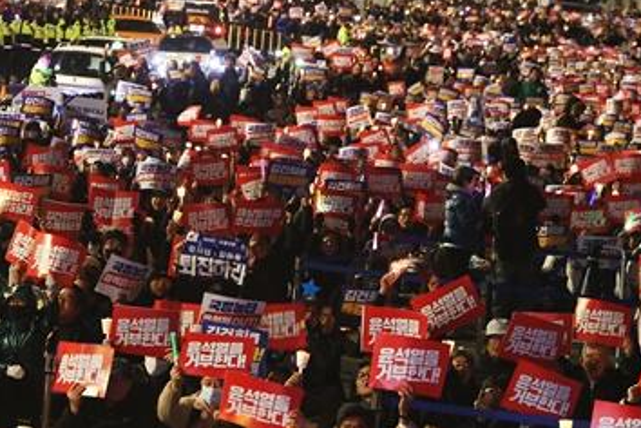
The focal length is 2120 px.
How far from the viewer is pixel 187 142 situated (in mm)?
23358

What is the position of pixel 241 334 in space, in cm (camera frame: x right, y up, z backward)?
(-40, -60, -1061)

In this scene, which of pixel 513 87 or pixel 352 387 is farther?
pixel 513 87

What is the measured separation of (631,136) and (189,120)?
5766 millimetres

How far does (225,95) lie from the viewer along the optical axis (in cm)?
3151

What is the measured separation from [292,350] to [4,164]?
5.90 metres

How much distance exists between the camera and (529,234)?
52.0ft

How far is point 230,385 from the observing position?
32.2 ft

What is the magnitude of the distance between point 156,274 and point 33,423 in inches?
79.9

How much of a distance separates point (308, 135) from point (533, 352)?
1177 cm

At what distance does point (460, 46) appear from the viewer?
46.4 metres

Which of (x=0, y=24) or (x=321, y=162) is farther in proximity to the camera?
(x=0, y=24)

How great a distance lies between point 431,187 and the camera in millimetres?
19462

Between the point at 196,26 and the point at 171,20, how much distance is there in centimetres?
313

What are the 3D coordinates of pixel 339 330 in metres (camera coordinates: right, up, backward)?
(0.12, -0.72, -13.01)

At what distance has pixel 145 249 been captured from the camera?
15.6 m

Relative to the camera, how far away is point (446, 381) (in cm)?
1115

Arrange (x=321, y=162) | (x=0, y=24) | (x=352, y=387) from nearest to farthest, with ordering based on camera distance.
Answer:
(x=352, y=387)
(x=321, y=162)
(x=0, y=24)

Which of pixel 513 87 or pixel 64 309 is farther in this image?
pixel 513 87

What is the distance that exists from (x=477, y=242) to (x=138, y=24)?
112 ft

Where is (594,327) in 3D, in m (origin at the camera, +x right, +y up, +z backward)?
(1.56, -0.65, -12.12)

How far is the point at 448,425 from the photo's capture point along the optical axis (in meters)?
11.3

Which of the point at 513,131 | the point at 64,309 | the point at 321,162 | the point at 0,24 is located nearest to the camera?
the point at 64,309
